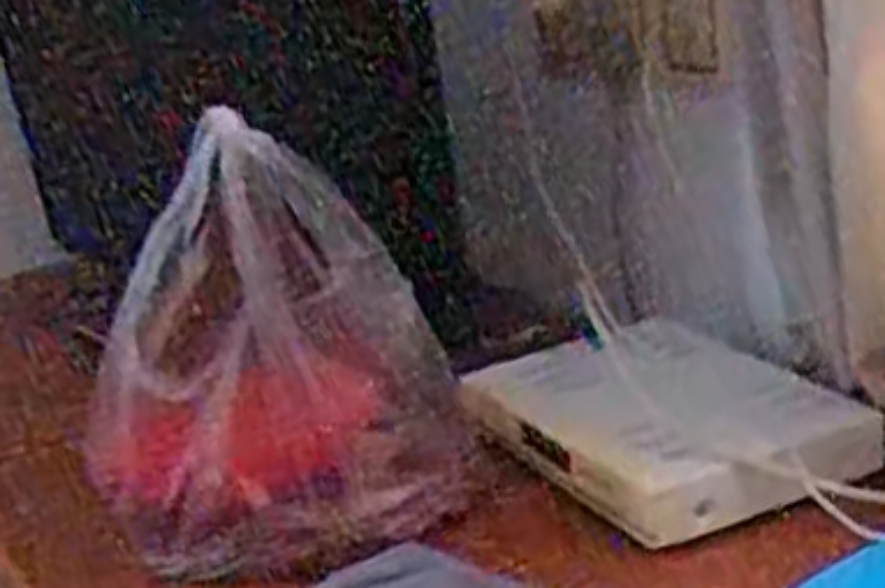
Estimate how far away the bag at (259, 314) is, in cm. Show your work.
Endpoints: (226, 106), (226, 579)
Actual span ≈ 29.1 cm
Span in the image = 579 − 106 = 473 px
Focal length ≈ 1370 px
Depth = focal length × actual span / span in the image = 1370 × 29.1 / 473 = 84.3 cm
